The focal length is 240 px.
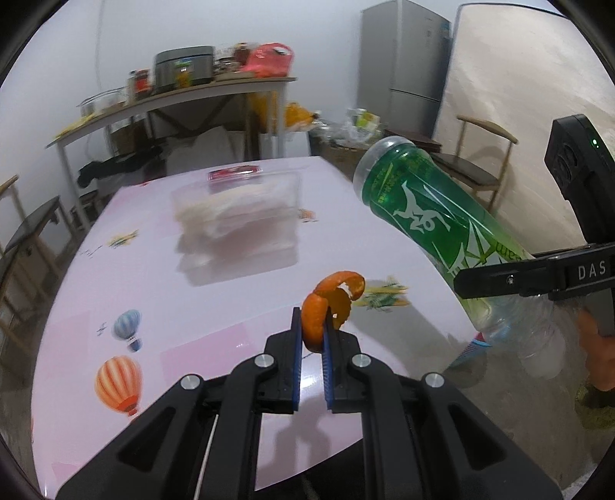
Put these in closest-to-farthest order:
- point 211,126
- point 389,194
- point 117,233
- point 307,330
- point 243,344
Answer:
point 307,330 → point 389,194 → point 243,344 → point 117,233 → point 211,126

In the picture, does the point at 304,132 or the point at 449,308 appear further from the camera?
the point at 304,132

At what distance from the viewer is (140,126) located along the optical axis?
1.30 meters

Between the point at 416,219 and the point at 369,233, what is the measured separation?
189 millimetres

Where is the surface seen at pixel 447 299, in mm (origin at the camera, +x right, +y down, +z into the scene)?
(169, 49, 249)

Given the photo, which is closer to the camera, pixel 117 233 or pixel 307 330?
pixel 307 330

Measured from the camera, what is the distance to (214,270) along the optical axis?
27.4 centimetres

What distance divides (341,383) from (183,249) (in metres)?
0.31

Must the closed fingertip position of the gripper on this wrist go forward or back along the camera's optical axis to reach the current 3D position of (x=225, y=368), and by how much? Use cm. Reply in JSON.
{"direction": "forward", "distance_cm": 5.0}

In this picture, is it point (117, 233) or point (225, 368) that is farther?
point (117, 233)

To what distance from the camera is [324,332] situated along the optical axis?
0.09 metres

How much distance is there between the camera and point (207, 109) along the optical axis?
55.76 inches

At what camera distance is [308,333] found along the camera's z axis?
0.322 ft

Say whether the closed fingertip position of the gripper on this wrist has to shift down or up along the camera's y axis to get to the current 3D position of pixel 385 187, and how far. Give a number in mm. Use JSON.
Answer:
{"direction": "up", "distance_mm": 89}

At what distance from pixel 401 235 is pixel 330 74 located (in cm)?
216.7

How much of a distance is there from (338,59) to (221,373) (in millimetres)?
2453

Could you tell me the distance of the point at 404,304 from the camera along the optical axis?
0.24 meters

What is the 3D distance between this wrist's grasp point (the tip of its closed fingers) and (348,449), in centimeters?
11.3

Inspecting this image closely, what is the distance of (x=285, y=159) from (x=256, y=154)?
1.11 m

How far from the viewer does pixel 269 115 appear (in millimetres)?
1257

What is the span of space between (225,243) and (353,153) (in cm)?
143.1

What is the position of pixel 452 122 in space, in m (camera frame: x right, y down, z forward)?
(1.096, -1.033, 1.322)

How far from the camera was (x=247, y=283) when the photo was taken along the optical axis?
26.0 cm

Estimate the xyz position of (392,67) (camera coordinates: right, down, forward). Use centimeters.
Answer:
(64.2, -145.6, 127.6)

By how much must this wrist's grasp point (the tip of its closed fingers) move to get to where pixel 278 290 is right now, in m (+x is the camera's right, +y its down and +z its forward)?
(-0.032, 0.000, 0.123)

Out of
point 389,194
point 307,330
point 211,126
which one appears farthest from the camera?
point 211,126

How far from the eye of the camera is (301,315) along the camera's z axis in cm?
10.4
